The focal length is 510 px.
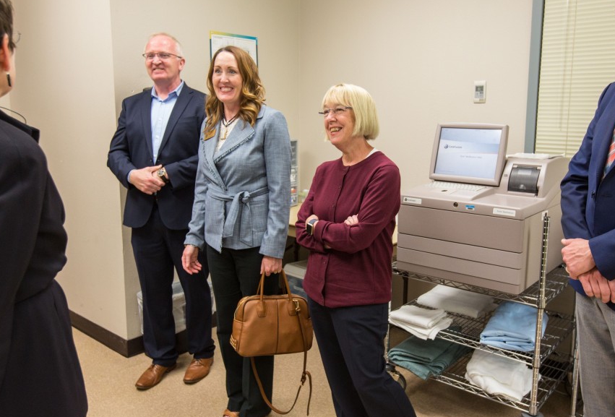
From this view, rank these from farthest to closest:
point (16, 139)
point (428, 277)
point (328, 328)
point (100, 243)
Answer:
point (100, 243) → point (428, 277) → point (328, 328) → point (16, 139)

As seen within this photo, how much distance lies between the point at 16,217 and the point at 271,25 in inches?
116

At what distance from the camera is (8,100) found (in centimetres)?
340

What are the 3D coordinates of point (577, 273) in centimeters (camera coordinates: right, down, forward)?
(78, 19, 146)

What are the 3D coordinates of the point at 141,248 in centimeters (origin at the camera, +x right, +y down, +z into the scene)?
(-84, 20, 264)

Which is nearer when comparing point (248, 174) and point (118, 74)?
point (248, 174)

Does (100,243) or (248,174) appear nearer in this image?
(248,174)

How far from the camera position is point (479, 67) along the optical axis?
2.77 m

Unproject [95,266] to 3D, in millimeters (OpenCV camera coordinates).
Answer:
(-1244, 339, 3087)

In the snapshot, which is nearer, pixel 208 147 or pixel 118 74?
pixel 208 147

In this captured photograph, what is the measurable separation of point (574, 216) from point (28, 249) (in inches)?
57.6

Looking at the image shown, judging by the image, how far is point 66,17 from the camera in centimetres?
287

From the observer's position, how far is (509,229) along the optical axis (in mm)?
1912

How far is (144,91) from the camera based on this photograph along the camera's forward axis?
2655 mm

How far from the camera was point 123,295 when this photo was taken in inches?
115

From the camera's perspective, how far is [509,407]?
2.42m

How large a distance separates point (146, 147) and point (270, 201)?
0.85m

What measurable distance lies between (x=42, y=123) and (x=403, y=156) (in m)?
2.25

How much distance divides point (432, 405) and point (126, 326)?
5.59ft

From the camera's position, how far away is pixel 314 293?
182 centimetres

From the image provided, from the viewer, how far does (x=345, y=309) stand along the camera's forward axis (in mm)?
1750

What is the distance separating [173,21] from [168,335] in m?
1.75

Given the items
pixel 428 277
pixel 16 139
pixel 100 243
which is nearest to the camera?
pixel 16 139
